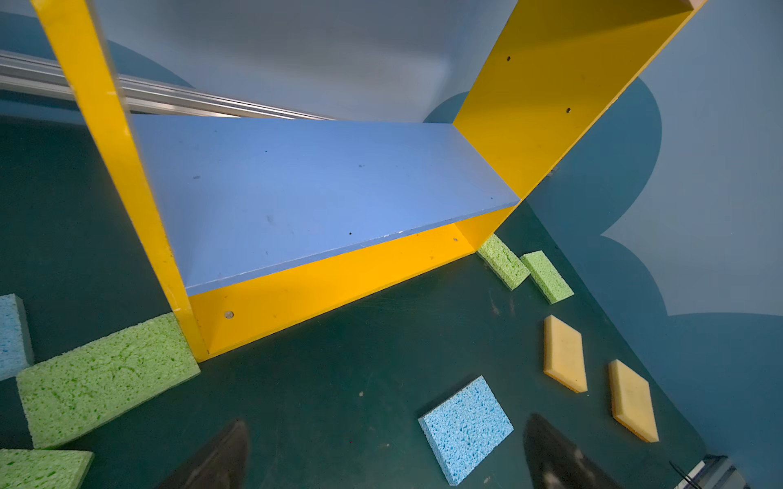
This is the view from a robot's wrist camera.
[request] Is the blue sponge seen at (466, 426) on the left or right of the gripper as seen in the photo?
(A) right (B) left
[reply] (A)
[request] How far does the outer green sponge seen at (77, 389) sit from the gripper fingertips?
(A) 31.2 centimetres (B) 52.7 centimetres
[reply] (A)
[request] Checking: how far is the blue sponge seen at (466, 426) from my camera right now?
(A) 23.3 centimetres (B) 35.4 centimetres
[reply] (B)
